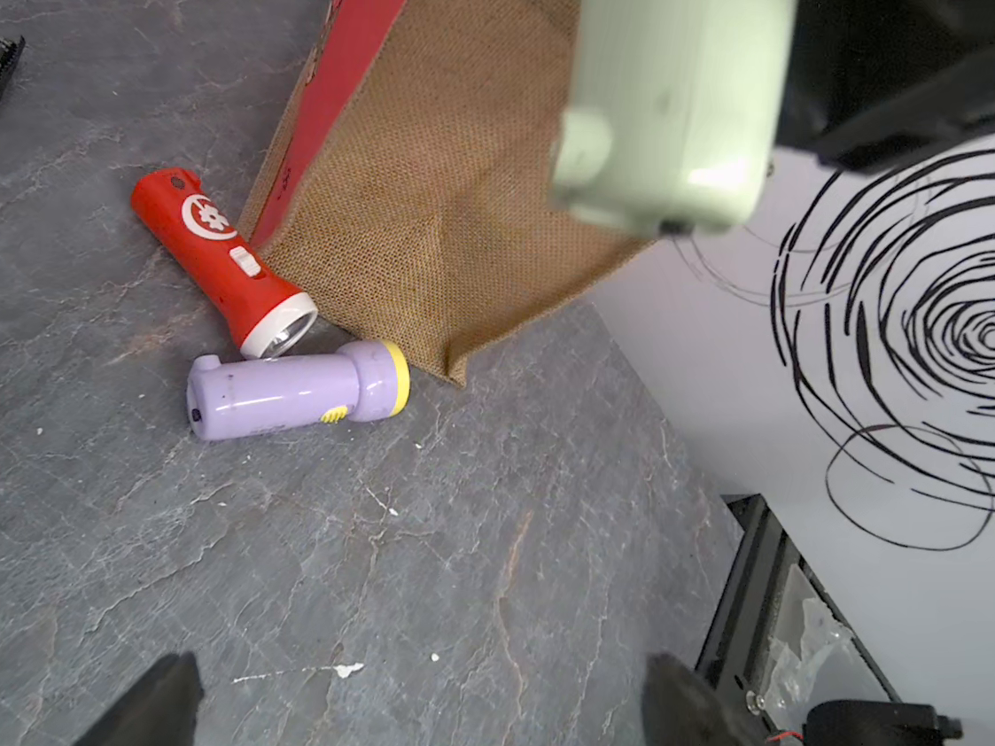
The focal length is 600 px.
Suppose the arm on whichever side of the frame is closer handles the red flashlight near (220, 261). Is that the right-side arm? no
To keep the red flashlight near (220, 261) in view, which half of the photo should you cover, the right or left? right
